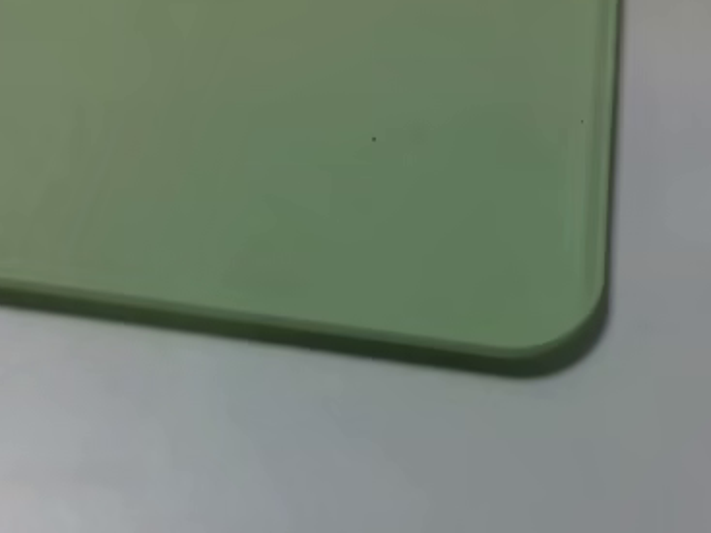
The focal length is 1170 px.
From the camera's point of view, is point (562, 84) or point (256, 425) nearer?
point (256, 425)

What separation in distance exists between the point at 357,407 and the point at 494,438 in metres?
0.046

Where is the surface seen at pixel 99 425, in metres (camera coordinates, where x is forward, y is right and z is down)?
(0.382, -0.083, 0.052)

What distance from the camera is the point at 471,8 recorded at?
478 mm

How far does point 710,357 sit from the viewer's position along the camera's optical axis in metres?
0.397

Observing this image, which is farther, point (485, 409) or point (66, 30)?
point (66, 30)

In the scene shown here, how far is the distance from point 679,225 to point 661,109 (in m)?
0.053

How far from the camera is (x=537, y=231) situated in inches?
16.59

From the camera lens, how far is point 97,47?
46.4 centimetres

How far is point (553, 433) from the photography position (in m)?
0.381

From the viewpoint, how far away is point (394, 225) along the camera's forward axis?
0.422m

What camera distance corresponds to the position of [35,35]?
46.7 centimetres

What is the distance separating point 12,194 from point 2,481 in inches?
4.31

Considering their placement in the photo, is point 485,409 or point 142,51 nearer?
point 485,409

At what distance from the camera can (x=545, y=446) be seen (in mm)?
379

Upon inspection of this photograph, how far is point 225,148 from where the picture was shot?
0.439 metres

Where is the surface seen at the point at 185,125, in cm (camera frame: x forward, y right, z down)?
(44.5, -6.4, -5.3)

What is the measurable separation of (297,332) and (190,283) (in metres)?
0.041

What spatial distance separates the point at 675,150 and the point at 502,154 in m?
0.065

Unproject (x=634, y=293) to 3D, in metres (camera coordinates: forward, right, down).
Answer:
(0.410, 0.097, 0.010)

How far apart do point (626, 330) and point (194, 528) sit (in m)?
0.160
